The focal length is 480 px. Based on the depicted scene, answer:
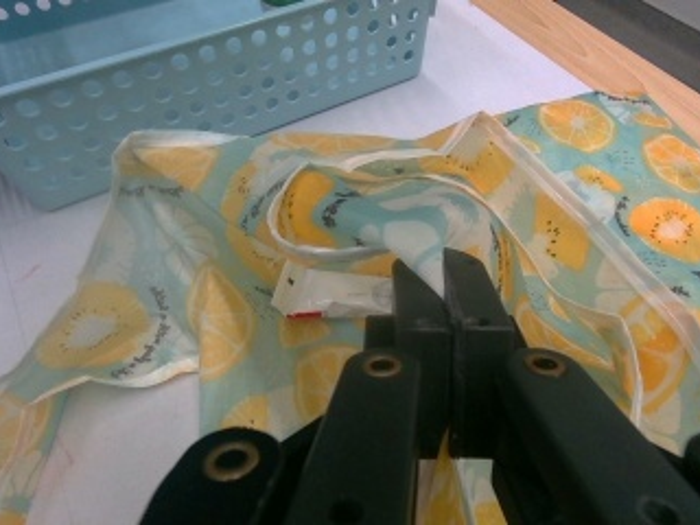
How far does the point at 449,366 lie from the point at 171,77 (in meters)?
0.241

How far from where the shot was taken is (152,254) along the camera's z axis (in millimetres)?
235

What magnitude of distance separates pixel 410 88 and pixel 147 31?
0.217 meters

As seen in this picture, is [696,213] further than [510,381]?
Yes

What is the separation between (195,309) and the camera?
0.732 ft

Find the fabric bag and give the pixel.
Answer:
[628,230]

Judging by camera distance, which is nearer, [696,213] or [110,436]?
[110,436]

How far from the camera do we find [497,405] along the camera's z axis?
74 millimetres

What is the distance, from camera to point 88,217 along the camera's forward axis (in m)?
0.292

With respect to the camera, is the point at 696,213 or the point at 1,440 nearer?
the point at 1,440

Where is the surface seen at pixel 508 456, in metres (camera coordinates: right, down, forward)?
(0.024, 0.029, 0.070)

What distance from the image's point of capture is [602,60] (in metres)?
0.393

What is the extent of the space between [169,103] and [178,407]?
0.163m

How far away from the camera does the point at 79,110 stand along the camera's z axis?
25.1cm

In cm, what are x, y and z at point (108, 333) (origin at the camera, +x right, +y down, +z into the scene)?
(-11.3, 3.3, 23.2)

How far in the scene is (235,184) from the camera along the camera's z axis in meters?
0.184

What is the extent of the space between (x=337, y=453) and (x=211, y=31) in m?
0.253

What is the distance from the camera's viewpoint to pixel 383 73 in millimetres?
332
